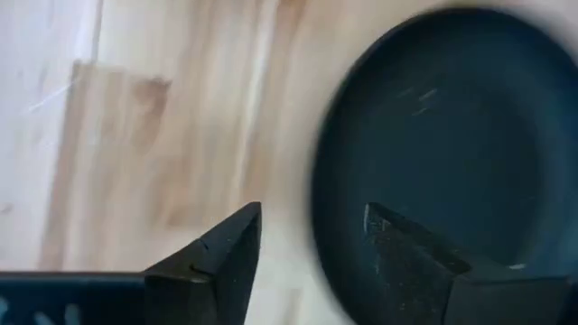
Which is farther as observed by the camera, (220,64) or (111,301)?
(220,64)

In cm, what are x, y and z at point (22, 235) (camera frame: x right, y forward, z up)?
(-12.6, 13.6, -3.3)

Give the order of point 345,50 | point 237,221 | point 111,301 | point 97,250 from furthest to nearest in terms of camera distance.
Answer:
point 345,50 → point 97,250 → point 237,221 → point 111,301

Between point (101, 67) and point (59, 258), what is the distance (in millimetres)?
95

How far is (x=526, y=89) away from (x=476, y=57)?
0.130 feet

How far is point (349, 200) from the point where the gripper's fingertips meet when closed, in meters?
0.07

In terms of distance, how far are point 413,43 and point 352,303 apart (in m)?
0.16

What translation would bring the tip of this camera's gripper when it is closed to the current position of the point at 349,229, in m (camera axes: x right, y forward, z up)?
(0.024, 0.061, -0.019)

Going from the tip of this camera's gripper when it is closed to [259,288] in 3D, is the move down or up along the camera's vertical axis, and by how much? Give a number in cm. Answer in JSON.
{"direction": "down", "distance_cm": 5.0}

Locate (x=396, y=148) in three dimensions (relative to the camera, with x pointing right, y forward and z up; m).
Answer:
(0.062, 0.173, 0.010)

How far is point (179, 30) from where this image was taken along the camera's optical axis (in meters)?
0.14

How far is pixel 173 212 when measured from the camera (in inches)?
5.90

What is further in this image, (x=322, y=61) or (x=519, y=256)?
(x=519, y=256)

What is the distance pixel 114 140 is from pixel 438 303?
14.8 cm

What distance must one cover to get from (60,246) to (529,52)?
283 mm

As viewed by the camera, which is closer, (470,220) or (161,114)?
(161,114)

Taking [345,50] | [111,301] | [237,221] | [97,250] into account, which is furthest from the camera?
[345,50]

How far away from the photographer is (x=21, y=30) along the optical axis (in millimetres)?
131

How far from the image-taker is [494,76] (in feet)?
0.60

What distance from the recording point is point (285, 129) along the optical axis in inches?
6.28

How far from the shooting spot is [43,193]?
136mm

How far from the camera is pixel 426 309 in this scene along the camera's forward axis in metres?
0.07

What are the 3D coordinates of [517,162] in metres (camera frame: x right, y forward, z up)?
(0.147, 0.188, 0.002)

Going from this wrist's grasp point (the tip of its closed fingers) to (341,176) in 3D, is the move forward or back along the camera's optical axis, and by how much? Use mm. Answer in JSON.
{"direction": "forward", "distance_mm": 59}

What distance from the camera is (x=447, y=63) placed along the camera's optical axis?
176 millimetres

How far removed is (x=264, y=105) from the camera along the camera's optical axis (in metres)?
0.16
